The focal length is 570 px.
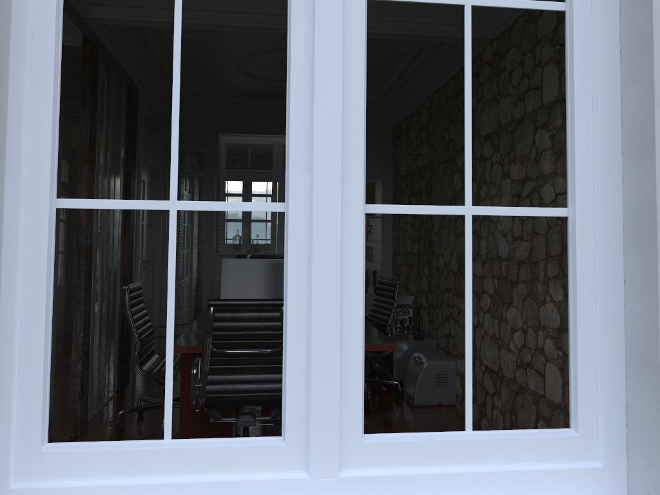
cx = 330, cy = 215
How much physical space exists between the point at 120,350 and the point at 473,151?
11.5 feet

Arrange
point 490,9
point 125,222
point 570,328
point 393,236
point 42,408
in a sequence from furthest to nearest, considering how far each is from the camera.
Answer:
point 393,236 > point 125,222 > point 490,9 > point 570,328 > point 42,408

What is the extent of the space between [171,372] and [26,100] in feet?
2.35

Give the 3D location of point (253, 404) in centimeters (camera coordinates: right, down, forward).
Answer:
(-42, 104, 313)

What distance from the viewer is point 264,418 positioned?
3257 millimetres

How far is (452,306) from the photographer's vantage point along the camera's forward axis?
4.82m

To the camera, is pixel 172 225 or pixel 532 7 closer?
pixel 172 225

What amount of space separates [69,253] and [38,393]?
7503 millimetres

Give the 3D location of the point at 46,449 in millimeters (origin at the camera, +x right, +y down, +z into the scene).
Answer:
(-644, 531, 1294)

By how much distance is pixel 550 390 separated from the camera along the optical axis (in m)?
3.18

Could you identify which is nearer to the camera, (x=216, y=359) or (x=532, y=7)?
(x=532, y=7)

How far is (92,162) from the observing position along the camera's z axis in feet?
13.3

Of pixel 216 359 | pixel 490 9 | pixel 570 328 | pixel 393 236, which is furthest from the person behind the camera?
pixel 393 236

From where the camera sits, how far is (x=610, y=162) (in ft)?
4.81

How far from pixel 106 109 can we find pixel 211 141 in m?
2.40

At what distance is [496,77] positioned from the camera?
3970mm

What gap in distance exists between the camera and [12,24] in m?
1.31

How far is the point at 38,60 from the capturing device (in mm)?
1331

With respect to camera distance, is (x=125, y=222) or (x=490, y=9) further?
(x=125, y=222)

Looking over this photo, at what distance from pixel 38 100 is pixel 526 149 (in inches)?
113

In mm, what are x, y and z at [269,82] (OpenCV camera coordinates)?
(-622, -1371, 5893)

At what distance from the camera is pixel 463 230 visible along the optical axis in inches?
181

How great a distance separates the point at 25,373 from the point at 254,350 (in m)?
1.85
